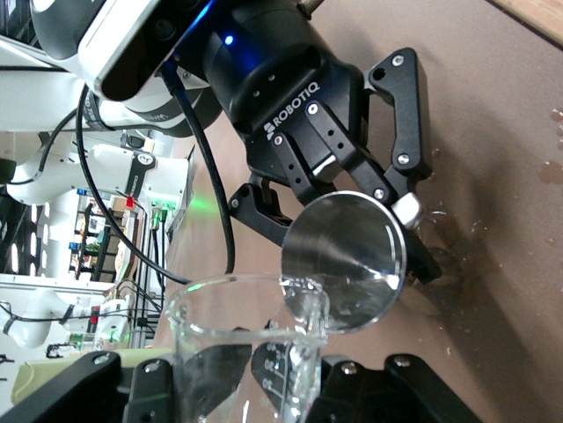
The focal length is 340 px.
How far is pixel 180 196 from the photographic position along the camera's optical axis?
2.974 ft

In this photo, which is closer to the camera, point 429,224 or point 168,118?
point 429,224

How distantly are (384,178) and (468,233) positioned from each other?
9.7cm

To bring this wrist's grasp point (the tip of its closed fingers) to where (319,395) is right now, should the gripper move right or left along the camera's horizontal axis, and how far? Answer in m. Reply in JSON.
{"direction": "right", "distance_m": 0.021}

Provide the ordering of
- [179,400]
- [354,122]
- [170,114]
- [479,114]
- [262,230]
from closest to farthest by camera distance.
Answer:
[179,400] → [354,122] → [262,230] → [479,114] → [170,114]

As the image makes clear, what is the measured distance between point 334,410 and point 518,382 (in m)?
0.135

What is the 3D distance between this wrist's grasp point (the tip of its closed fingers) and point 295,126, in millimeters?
110

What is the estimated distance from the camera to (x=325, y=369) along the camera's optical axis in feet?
0.380

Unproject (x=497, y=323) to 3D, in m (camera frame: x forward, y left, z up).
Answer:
(0.185, -0.117, -0.060)

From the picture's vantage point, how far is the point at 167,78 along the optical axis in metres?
0.206

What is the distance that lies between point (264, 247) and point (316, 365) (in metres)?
0.344

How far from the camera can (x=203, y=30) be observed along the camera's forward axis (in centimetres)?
18.9

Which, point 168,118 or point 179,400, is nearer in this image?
point 179,400

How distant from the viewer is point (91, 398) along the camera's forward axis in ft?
0.309

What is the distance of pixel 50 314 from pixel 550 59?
1672 mm

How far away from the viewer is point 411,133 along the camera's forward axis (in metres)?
0.144

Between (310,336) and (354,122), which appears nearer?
(310,336)

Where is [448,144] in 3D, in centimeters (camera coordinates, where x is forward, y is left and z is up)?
(23.7, -11.5, 4.8)

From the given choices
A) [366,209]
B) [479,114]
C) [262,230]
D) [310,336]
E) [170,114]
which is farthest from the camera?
[170,114]

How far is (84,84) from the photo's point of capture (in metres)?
0.384

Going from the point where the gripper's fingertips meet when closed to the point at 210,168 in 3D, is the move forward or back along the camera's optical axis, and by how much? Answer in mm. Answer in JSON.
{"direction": "forward", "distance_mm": 54}

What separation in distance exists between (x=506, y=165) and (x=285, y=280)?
152 millimetres

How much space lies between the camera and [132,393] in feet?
0.303

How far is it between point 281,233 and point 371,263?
0.061 m

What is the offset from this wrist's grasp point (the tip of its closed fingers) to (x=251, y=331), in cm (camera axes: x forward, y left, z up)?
(-5.8, -0.1, 2.3)

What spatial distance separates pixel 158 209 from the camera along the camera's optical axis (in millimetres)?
925

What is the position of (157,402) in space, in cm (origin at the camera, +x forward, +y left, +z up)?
(8.9, 3.3, -5.0)
